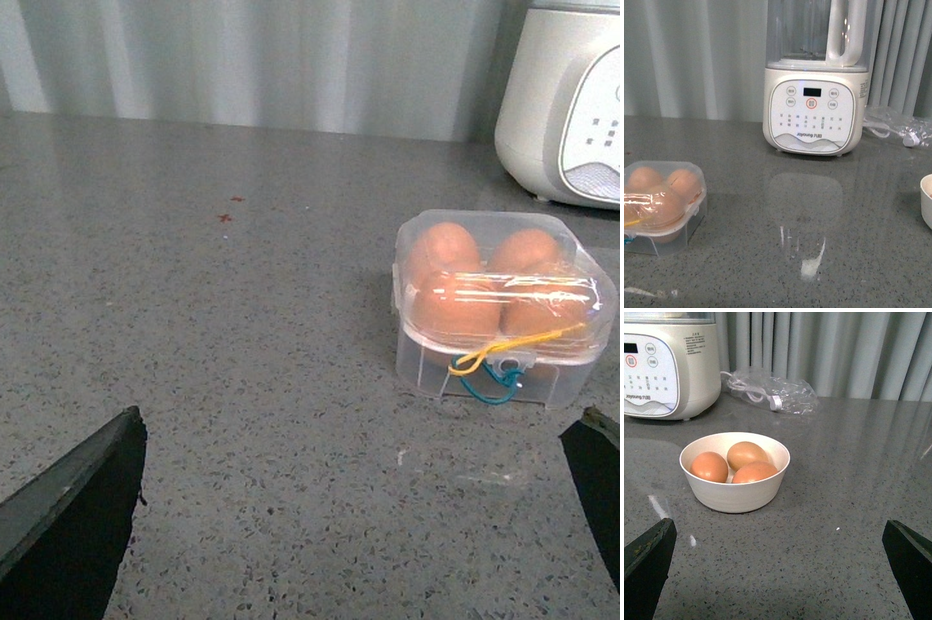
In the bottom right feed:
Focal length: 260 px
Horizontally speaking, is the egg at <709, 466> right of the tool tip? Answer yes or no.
No
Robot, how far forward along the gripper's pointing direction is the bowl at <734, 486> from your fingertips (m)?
Approx. 0.119 m.
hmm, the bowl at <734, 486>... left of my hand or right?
From what I can see, left.
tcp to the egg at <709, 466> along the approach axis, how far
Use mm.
Roughly 163 mm.
